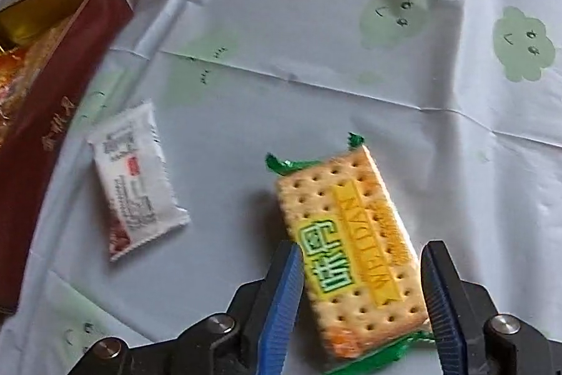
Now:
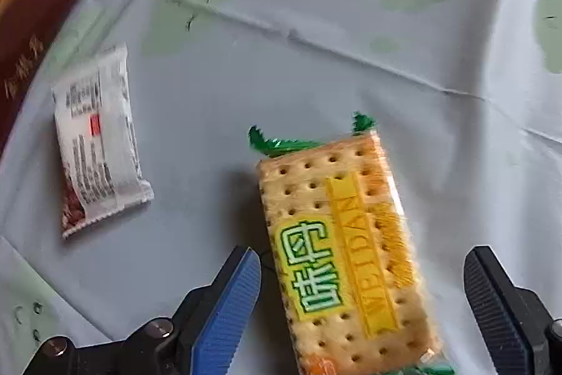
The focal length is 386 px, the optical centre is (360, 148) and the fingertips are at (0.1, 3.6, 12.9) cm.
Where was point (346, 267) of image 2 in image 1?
[354, 252]
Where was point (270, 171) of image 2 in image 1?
[285, 186]
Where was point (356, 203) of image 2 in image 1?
[357, 202]
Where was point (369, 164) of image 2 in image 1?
[364, 172]
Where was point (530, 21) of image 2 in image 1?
[490, 41]
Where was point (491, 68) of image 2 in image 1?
[459, 85]
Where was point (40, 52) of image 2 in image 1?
[71, 110]
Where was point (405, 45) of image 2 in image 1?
[385, 76]
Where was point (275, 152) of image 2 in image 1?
[288, 171]
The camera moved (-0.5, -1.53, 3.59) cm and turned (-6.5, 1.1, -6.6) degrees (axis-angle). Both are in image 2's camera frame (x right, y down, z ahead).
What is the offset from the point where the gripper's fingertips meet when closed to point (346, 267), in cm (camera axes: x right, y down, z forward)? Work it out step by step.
Match in image 1: (354, 252)
Lens distortion: small
With the camera's turn undone = (354, 252) rotated by (6.5, -1.1, 6.6) degrees = (338, 205)
Parallax in y = 205 − 267 = -62 px
Pixels from centre = 205 − 148 = 57 px
Depth = (focal length × move down − pixels from centre × move ahead) ÷ parallax = (386 × (-1.53) − 57 × 3.59) ÷ (-62) = (-590.58 − 204.63) ÷ (-62) = -795.21 ÷ (-62) = 12.8 cm
Right of the camera ≈ -0.5 cm
Down from the camera ≈ 4.1 cm
From the fingertips = (right, down, depth) − fingertips = (-0.5, 4.1, 12.8) − (0.1, 3.6, 12.9) = (-0.6, 0.5, -0.1) cm
Between the fingers? yes
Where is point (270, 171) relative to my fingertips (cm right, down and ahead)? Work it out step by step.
Match in image 1: (285, 186)
Lens distortion: small
With the camera's turn undone = (285, 186) rotated by (6.5, -1.1, 6.6) degrees = (276, 133)
Parallax in y = 133 − 171 = -38 px
Pixels from centre = 133 − 148 = -15 px
Depth = (focal length × move down − pixels from centre × move ahead) ÷ parallax = (386 × (-1.53) − (-15) × 3.59) ÷ (-38) = (-590.58 − (-53.85)) ÷ (-38) = -536.73 ÷ (-38) = 14.1 cm
Right of the camera = (x − centre x) × depth ÷ focal length = (270 − 360) × 14.1 ÷ 386 = -3.3 cm
Down from the camera = (y − centre y) × depth ÷ focal length = (171 − 148) × 14.1 ÷ 386 = 0.8 cm
From the fingertips = (right, down, depth) − fingertips = (-3.3, 0.8, 14.1) − (0.1, 3.6, 12.9) = (-3.4, -2.8, 1.2) cm
Between the fingers? no
